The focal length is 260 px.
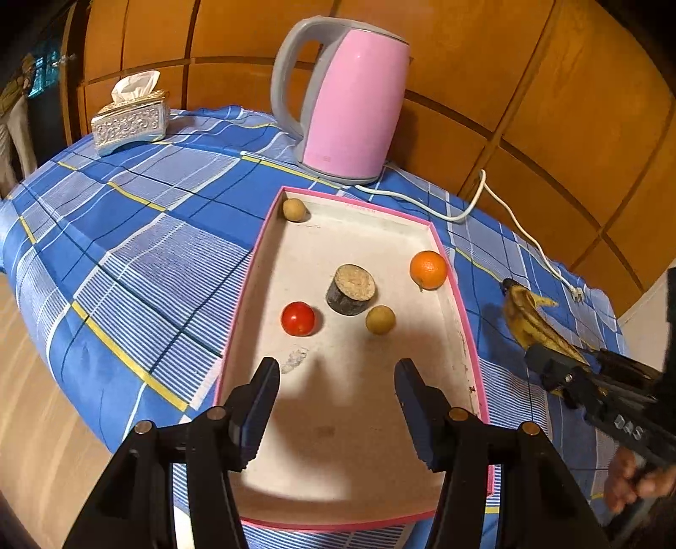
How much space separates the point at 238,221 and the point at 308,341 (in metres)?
0.160

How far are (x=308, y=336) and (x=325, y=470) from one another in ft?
0.333

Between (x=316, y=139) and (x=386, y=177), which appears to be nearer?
(x=316, y=139)

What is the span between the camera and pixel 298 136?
31.6cm

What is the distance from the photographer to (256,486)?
12.3 cm

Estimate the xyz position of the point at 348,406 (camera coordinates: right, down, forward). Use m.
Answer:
(0.009, 0.080, 0.172)

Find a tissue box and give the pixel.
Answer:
[131,118]

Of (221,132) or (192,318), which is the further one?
(221,132)

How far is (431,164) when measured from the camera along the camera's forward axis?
18.41 inches

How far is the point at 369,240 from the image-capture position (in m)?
0.291

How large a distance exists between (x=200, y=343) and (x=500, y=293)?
366 mm

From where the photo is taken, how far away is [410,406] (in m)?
0.092

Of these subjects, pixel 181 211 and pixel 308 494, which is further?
pixel 181 211

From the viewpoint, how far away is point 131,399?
13.0cm

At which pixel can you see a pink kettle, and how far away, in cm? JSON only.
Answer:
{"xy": [351, 101], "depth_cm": 26.3}

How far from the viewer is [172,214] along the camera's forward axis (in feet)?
0.820

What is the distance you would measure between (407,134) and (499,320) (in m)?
0.393

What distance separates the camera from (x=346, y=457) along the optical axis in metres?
0.149

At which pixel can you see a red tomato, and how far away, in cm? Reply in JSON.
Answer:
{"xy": [298, 319], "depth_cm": 18.2}

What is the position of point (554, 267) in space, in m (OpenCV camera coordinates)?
(0.519, -0.065, 0.453)
